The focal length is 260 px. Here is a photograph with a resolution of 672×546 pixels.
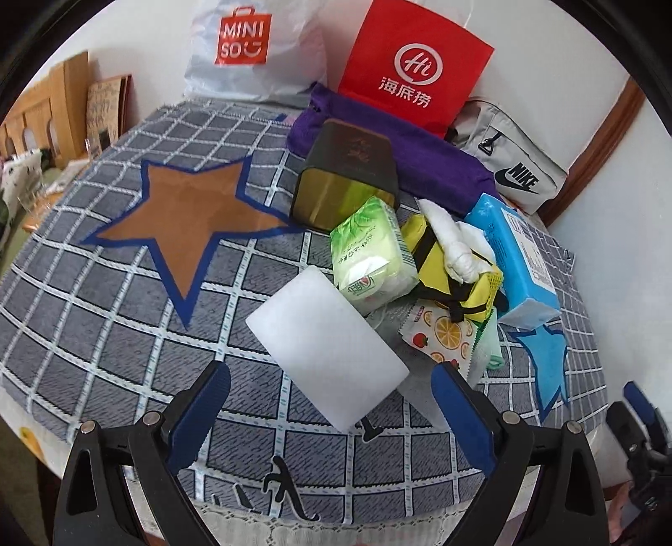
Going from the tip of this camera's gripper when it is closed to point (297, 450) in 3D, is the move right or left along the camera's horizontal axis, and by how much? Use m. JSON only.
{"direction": "left", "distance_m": 0.019}

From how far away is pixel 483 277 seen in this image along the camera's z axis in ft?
0.610

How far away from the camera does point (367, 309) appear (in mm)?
172

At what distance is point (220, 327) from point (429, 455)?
0.168 m

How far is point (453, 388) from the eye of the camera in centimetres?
8.5

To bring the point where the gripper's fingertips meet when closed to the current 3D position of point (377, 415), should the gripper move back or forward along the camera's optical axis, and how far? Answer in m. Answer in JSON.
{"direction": "forward", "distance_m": 0.024}

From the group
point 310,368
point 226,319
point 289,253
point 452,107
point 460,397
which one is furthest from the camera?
point 452,107

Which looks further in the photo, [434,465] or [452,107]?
[452,107]

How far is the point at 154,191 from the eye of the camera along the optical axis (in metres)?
0.187

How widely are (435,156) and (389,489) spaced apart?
1.653 feet

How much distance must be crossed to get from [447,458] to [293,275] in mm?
182

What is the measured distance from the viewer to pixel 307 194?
191 millimetres

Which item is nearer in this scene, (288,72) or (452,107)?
(288,72)

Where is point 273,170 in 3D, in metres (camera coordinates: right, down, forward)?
(-0.061, -0.127, 0.245)

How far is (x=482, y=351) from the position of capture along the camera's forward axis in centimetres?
19.0

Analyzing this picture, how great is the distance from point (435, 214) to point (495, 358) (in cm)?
14.0

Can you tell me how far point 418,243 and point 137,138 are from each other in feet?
1.171

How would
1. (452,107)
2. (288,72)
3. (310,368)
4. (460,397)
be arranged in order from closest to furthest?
(460,397) → (310,368) → (288,72) → (452,107)

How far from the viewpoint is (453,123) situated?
0.406m

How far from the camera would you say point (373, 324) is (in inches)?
7.06

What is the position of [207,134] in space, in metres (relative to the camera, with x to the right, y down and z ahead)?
(-0.159, -0.202, 0.258)

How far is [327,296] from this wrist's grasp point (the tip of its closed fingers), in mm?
33

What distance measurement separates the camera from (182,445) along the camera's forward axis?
59 millimetres

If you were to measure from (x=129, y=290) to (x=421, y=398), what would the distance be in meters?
0.222

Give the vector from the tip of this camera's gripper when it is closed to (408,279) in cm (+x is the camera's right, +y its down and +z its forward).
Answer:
(4.6, -4.2, 2.0)

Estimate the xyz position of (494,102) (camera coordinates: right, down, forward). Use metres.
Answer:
(0.324, -0.378, 0.333)
